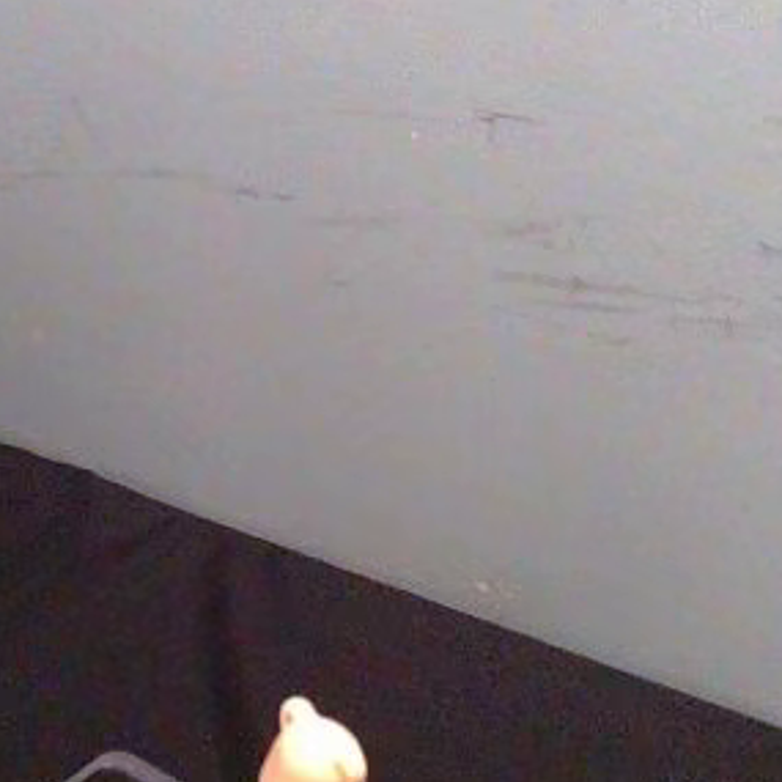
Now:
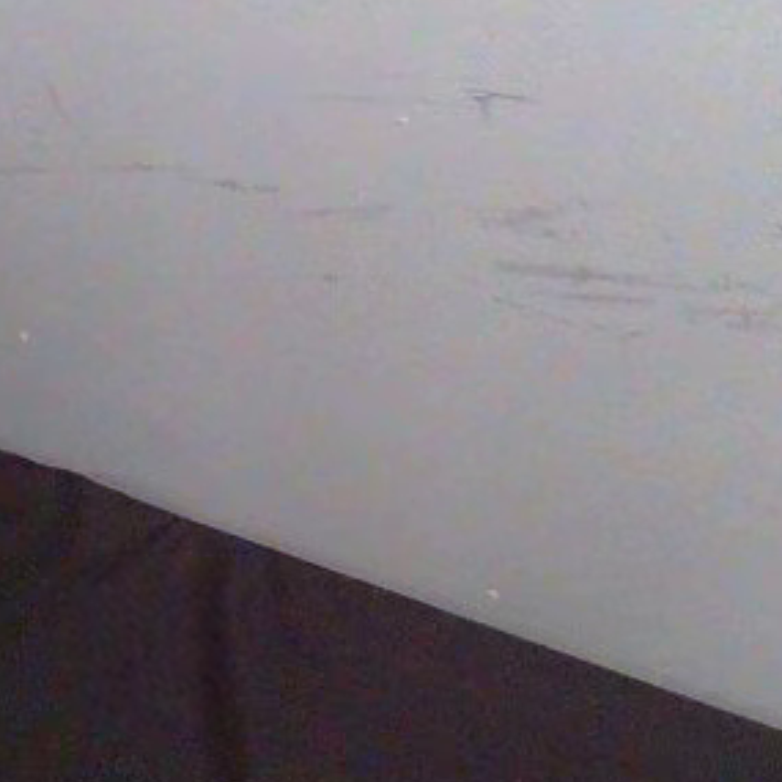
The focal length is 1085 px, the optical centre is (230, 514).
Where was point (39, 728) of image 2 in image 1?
[53, 700]
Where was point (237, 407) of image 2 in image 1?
[243, 405]
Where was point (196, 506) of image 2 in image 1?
[199, 501]
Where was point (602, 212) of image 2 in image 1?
[598, 227]
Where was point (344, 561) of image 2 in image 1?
[341, 555]
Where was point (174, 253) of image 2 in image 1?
[188, 257]
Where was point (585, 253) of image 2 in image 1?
[581, 265]
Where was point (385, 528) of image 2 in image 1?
[382, 523]
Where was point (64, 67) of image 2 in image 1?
[89, 76]
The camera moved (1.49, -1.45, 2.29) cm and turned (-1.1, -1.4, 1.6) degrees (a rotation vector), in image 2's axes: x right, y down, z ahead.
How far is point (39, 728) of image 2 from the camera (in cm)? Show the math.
In image 1: (53, 700)
Lens distortion: small
Without the rotation = (53, 700) rotated by (1.1, 1.4, -1.6) degrees = (86, 682)
Shift in x = 86 − 39 = 47 px
Pixels from centre = 86 − 230 = -144 px
Depth = (focal length × move right − pixels from centre × move ahead) ÷ shift = (1085 × 1.49 − (-144) × 2.29) ÷ 47 = (1616.65 − (-329.76)) ÷ 47 = 1946.41 ÷ 47 = 41.4 cm
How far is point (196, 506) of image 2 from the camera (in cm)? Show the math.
In image 1: (199, 501)
Lens distortion: small
Without the rotation = (199, 501) rotated by (1.1, 1.4, -1.6) degrees = (225, 481)
Shift in x = 225 − 196 = 29 px
Pixels from centre = 225 − 230 = -5 px
Depth = (focal length × move right − pixels from centre × move ahead) ÷ shift = (1085 × 1.49 − (-5) × 2.29) ÷ 29 = (1616.65 − (-11.45)) ÷ 29 = 1628.1 ÷ 29 = 56.1 cm
